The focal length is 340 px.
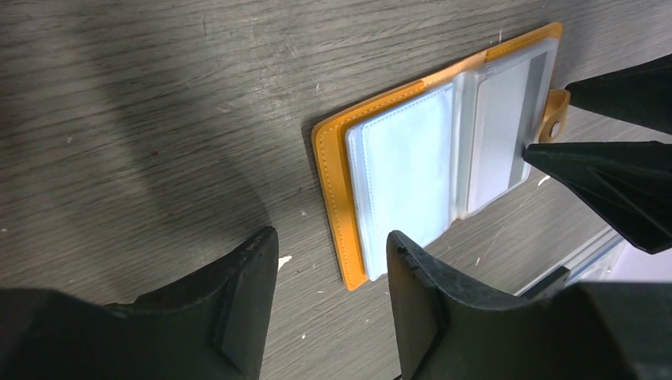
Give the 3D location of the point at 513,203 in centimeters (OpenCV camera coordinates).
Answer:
(13.8, 0.8, 26.4)

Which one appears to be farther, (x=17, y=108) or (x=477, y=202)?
(x=477, y=202)

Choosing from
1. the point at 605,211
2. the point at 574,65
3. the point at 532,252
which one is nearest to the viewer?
the point at 605,211

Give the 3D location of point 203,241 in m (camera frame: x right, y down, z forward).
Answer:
(-0.052, 0.020, 0.134)

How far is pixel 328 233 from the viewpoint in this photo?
17.0cm

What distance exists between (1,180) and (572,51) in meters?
0.278

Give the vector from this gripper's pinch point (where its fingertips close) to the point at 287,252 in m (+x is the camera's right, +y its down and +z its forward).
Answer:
(-0.020, 0.010, 0.012)

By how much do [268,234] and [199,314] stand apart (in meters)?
0.068

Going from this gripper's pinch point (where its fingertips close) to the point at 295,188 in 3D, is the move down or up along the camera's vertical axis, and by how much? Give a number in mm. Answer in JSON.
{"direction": "up", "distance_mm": 19}

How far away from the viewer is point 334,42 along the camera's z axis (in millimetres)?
124

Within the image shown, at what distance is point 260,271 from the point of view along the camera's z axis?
11.2cm

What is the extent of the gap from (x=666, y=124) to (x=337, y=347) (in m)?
0.235

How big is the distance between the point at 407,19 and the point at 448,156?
73 mm

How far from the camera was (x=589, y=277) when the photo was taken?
506mm

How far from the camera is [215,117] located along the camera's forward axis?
0.114m

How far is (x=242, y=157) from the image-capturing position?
0.414 ft

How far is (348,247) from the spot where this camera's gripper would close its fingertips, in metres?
0.029

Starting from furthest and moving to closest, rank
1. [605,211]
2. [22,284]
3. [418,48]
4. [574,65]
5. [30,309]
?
[574,65] → [605,211] → [418,48] → [22,284] → [30,309]

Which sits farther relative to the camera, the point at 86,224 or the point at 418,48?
the point at 418,48

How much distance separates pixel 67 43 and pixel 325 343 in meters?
0.196

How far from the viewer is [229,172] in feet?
0.415

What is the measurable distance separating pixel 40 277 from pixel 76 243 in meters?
0.015

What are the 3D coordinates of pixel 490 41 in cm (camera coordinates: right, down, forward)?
(7.6, -7.4, 16.7)

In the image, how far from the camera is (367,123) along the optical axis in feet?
0.459

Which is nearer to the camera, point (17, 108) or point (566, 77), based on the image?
point (17, 108)

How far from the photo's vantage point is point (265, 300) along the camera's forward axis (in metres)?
0.119

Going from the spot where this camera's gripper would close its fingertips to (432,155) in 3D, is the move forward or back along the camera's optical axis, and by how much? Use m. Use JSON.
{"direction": "forward", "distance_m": 0.022}
